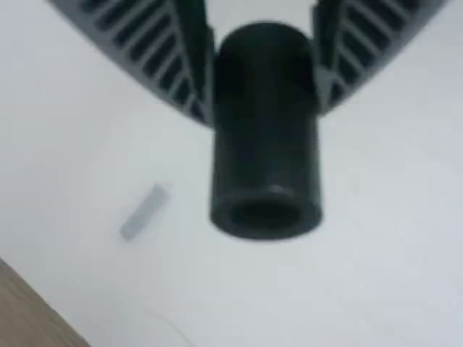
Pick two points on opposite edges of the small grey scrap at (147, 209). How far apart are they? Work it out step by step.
True span ≈ 4.9 cm
Edges: (124, 238), (163, 189)
Span in the image = √((163 - 124)² + (238 - 189)²) = 63 px
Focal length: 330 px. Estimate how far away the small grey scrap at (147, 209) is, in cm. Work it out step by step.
Distance from the camera = focal length · true span / span in the image = 330 · 4.9 / 63 = 25.7 cm
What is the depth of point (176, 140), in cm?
25.3
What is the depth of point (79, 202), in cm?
25.1
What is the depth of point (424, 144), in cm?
27.5
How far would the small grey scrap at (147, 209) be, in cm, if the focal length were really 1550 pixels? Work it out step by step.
Distance from the camera = focal length · true span / span in the image = 1550 · 4.9 / 63 = 120.6 cm
